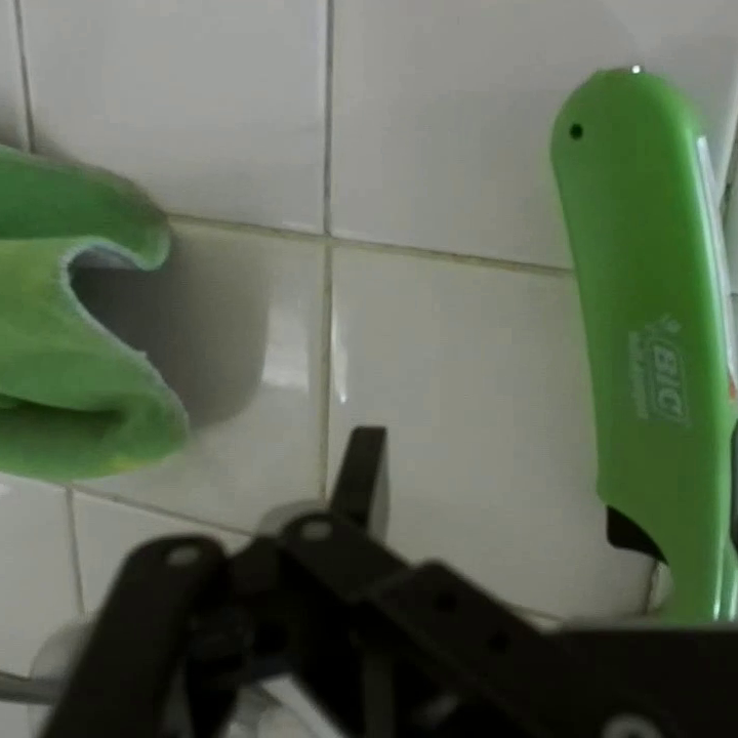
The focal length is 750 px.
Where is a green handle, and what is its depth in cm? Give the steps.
Location: (647, 278)
Endpoints: (588, 356), (734, 335)
Apparent size = sqrt((734 - 588)**2 + (356 - 335)**2) = 148 px
Real size ~ 3.5 cm
Distance = focal length * real size / apparent size = 750 * 3.5 / 148 = 17.7 cm
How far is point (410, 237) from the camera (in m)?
0.222
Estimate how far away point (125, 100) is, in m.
0.240
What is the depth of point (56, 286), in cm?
20.2
